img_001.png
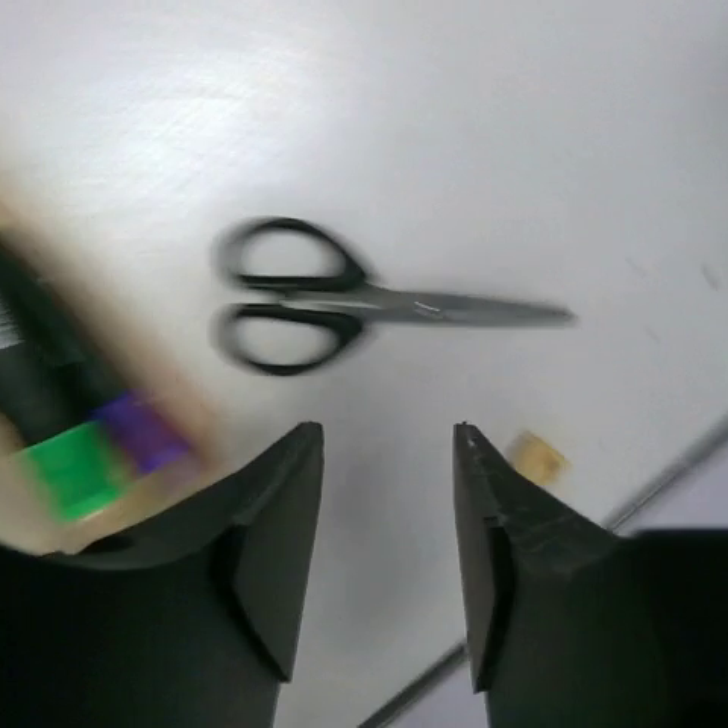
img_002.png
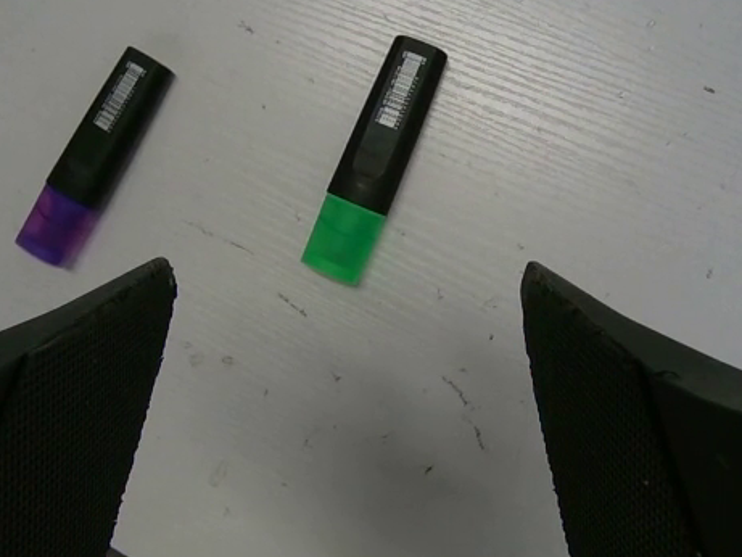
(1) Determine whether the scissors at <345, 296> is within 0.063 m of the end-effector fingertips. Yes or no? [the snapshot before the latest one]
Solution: No
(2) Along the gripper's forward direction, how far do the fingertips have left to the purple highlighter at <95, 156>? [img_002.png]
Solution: 0.111 m
